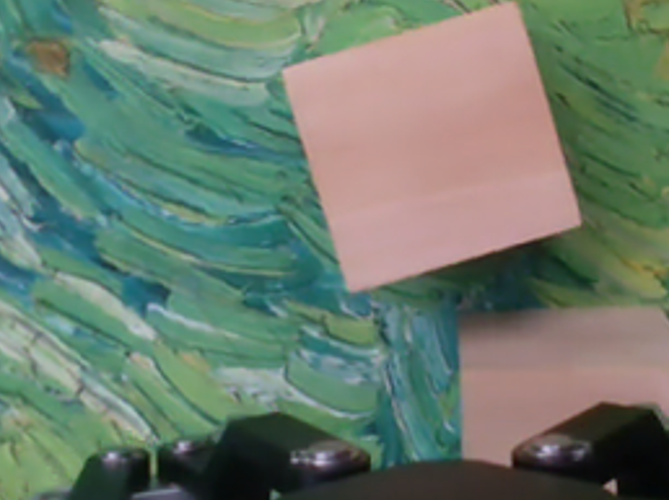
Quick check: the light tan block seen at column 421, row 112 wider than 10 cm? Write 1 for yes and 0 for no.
0
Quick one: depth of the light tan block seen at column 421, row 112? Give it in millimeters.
It's roughly 284 mm from the lens.
